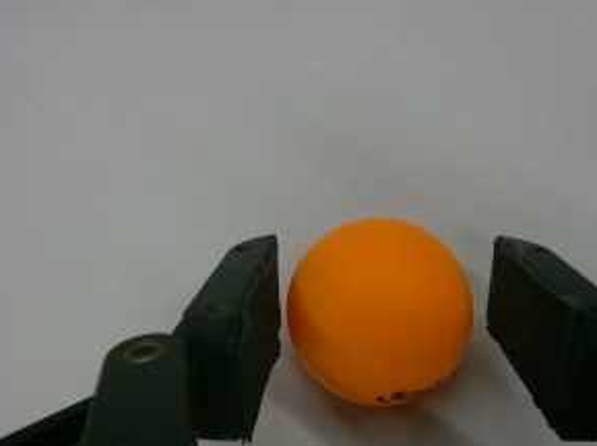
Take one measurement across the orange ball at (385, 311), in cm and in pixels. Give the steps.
True size ≈ 3.4 cm
Opposite edges: (288, 311), (472, 311)
Size in pixels = 472 - 288 = 184 px
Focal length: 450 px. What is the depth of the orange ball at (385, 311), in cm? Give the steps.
Distance = focal length × true size / size in pixels = 450 × 3.4 / 184 = 8.3 cm
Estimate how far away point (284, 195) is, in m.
0.134
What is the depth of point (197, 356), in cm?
6.5
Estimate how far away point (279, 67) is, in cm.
15.6
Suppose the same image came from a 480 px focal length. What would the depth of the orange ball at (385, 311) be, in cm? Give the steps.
Distance = focal length × true size / size in pixels = 480 × 3.4 / 184 = 8.9 cm
